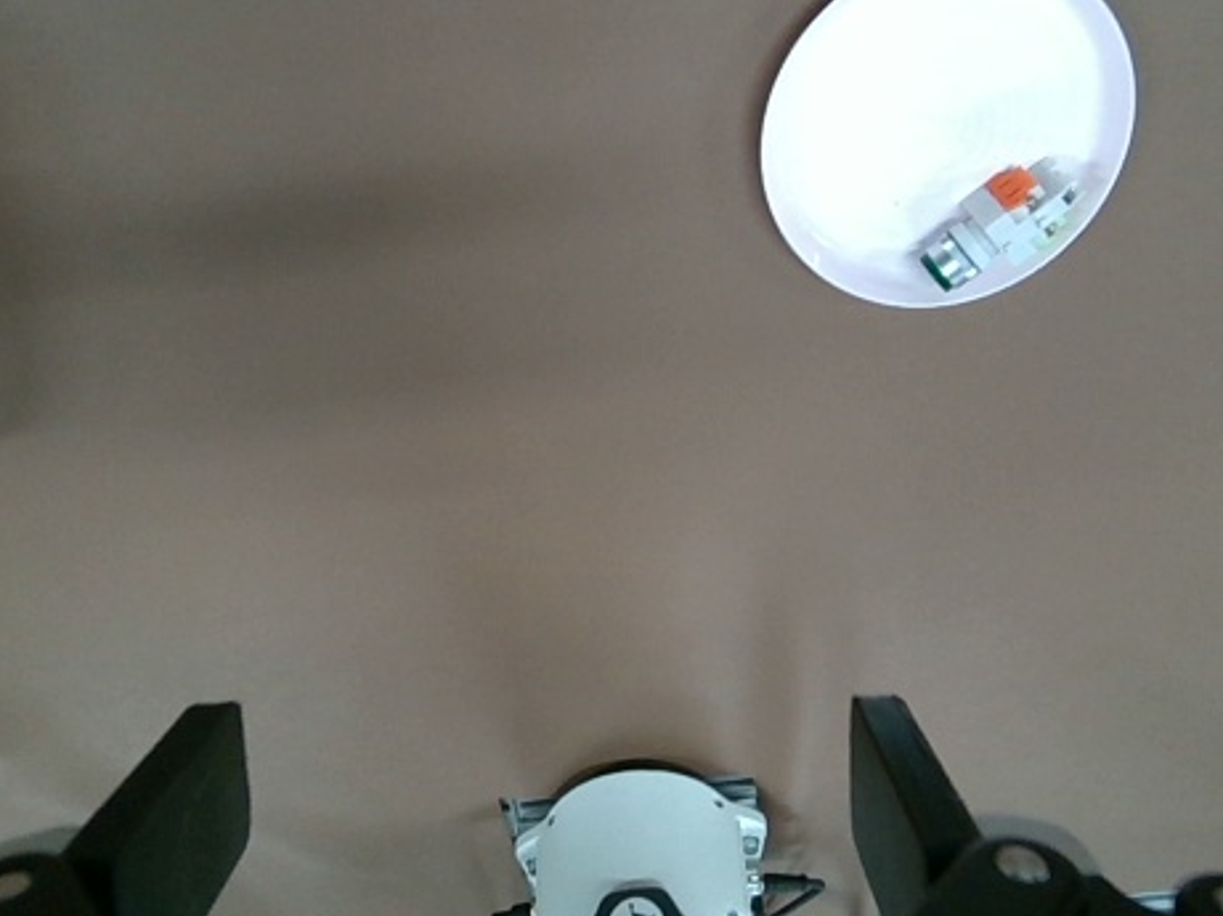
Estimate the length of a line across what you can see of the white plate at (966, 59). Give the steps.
Actual size ≈ 18.4 cm
Edge pixels: (765, 126), (1131, 126)
Apparent size = 1131 − 765 = 366 px
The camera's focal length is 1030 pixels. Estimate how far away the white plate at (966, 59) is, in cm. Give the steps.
Depth = focal length × actual size ÷ apparent size = 1030 × 18.4 ÷ 366 = 51.8 cm
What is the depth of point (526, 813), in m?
0.769
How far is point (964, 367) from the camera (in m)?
0.589
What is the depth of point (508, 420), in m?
0.597
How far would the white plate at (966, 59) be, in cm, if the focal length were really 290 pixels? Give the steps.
Depth = focal length × actual size ÷ apparent size = 290 × 18.4 ÷ 366 = 14.6 cm
